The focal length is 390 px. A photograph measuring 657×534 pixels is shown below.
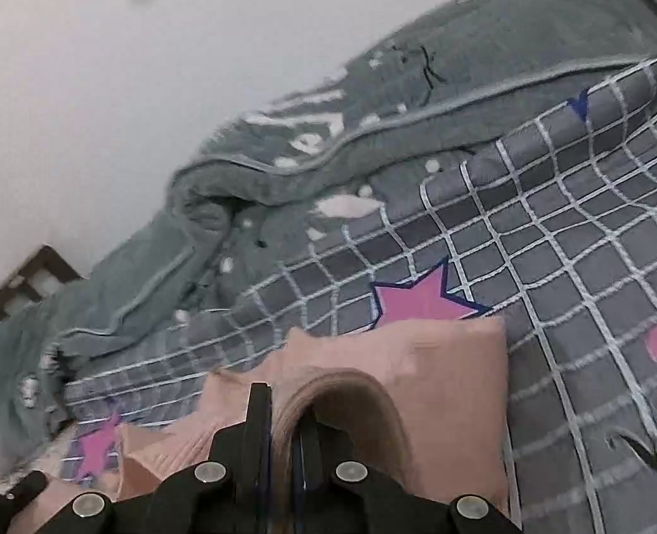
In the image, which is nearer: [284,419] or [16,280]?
[284,419]

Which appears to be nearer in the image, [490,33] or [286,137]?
[490,33]

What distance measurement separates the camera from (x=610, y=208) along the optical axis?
0.26m

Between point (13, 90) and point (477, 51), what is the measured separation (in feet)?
3.65

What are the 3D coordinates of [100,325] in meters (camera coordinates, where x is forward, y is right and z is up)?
(0.559, -0.372, -0.091)

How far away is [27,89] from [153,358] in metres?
0.87

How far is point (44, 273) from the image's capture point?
1.02m

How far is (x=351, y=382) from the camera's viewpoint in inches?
4.47

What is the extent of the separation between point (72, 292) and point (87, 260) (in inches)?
16.52

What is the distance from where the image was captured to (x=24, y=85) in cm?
73.2

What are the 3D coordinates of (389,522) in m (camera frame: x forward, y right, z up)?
(0.061, 0.013, -0.047)

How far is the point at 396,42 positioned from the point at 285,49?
0.26 meters

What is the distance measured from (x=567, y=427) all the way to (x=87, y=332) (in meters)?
0.65

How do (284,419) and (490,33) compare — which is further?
(490,33)

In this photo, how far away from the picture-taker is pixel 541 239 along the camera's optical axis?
0.29 metres

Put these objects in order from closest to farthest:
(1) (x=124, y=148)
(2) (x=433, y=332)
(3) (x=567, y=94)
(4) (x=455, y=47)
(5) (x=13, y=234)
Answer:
(2) (x=433, y=332)
(3) (x=567, y=94)
(4) (x=455, y=47)
(1) (x=124, y=148)
(5) (x=13, y=234)

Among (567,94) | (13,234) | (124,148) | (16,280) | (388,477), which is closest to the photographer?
(388,477)

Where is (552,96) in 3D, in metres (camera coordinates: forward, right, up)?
(0.287, 0.206, 0.156)

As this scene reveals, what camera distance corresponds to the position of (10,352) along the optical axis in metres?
0.67

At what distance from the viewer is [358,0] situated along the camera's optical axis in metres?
0.59

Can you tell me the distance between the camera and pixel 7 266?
946 mm

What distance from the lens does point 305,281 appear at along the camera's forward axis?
16.50 inches

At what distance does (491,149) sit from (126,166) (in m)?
0.86
